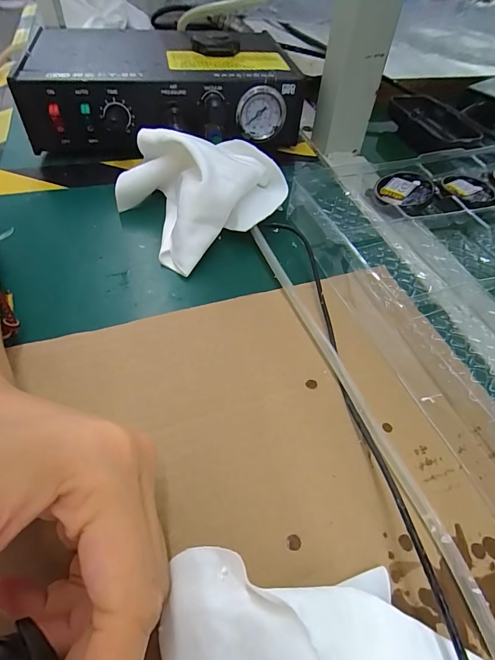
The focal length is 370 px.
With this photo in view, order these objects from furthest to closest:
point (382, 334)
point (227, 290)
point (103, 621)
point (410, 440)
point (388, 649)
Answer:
point (227, 290), point (382, 334), point (410, 440), point (388, 649), point (103, 621)

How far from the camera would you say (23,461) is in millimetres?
102

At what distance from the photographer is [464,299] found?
9.47 inches

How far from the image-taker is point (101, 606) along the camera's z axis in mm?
92

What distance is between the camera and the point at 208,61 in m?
0.330

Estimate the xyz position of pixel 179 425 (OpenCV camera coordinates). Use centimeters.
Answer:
(-3.3, 4.6, 18.0)

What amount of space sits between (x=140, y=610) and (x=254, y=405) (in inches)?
4.12

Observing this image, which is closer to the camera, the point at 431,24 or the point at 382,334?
the point at 382,334

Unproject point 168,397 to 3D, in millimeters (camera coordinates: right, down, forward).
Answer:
(-40, 35, 189)

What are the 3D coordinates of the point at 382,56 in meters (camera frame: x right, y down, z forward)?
(0.108, -0.218, 0.295)

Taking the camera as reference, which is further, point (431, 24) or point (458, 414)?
point (431, 24)

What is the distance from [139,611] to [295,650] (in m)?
0.053

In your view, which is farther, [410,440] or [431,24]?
[431,24]

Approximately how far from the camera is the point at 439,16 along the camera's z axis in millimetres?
386

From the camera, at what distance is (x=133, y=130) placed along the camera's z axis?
1.065ft

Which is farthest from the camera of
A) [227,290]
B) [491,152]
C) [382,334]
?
[491,152]

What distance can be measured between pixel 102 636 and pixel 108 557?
17 millimetres

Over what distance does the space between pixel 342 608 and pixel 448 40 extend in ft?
1.805

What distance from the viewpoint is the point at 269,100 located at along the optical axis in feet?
1.072

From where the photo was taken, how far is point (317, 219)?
290 millimetres

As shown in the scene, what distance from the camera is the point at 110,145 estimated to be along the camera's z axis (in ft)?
1.060

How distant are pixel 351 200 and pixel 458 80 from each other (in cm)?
32.9

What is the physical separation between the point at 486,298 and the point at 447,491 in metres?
0.138
